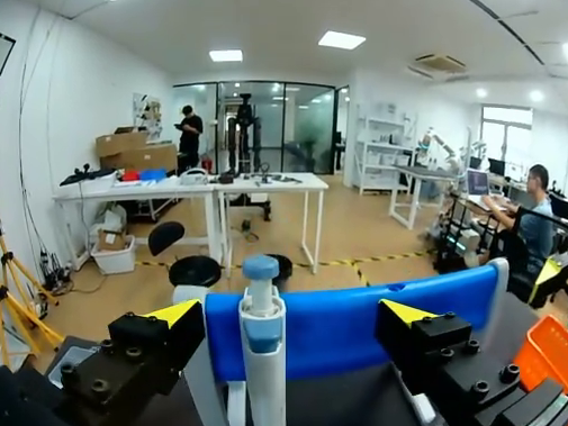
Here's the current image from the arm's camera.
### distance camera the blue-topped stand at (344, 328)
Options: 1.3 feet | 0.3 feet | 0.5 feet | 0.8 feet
0.5 feet

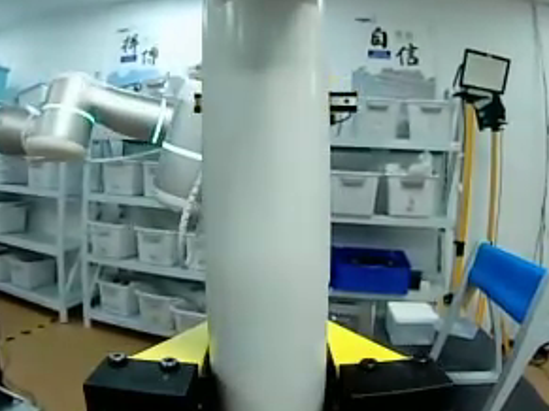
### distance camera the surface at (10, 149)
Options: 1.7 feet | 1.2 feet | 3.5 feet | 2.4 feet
2.4 feet

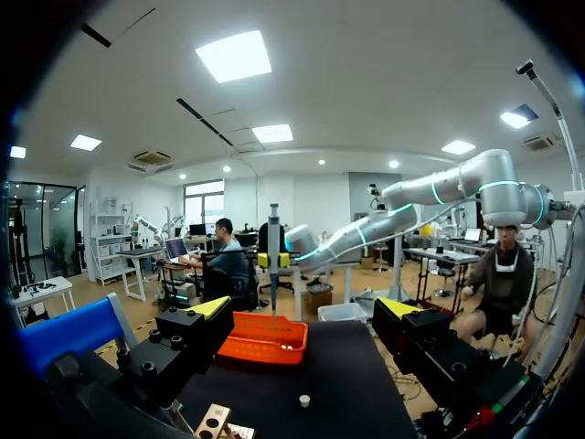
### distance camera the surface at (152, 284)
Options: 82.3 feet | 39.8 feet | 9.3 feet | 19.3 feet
9.3 feet

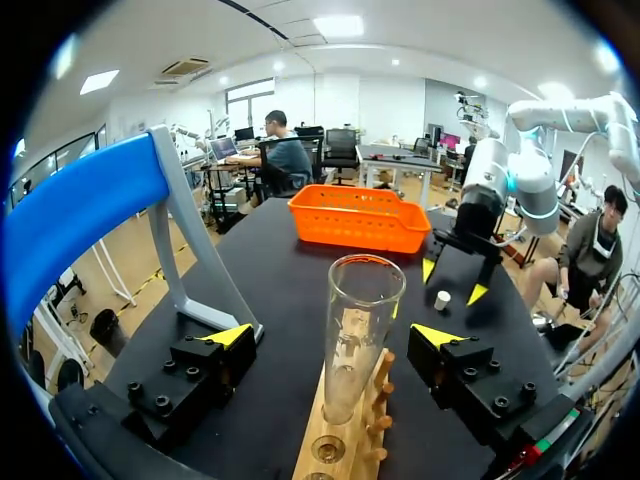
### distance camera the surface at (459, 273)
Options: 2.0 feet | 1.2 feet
1.2 feet

